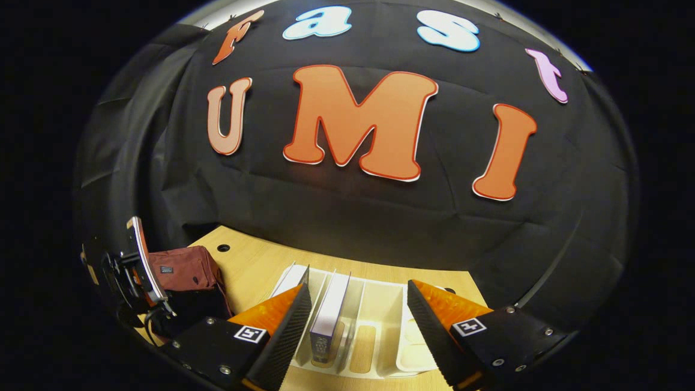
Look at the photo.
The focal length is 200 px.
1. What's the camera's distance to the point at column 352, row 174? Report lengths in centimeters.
48.1 centimeters.
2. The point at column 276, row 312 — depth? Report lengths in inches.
3.7 inches.
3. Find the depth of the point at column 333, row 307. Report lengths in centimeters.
21.1 centimeters.
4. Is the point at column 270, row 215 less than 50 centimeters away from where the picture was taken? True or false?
False.
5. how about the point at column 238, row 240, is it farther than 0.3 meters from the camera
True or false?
True.
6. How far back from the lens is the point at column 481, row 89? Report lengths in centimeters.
32.2 centimeters.
